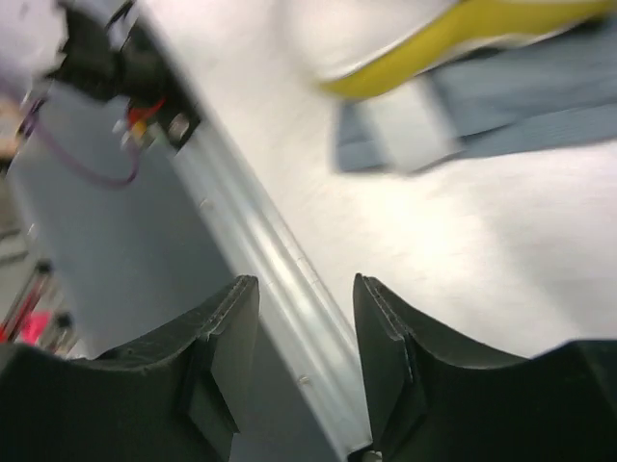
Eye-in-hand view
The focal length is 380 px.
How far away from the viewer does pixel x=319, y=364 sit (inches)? 15.5 inches.
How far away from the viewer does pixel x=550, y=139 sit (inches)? 9.9 inches.
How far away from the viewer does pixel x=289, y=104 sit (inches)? 15.2 inches.
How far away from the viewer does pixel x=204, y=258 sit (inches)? 19.0 inches.
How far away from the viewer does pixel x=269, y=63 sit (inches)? 15.7 inches.
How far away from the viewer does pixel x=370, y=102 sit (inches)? 13.0 inches.
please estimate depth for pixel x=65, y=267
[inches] 27.7 inches.
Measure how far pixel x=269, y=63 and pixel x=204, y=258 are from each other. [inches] 9.7 inches.
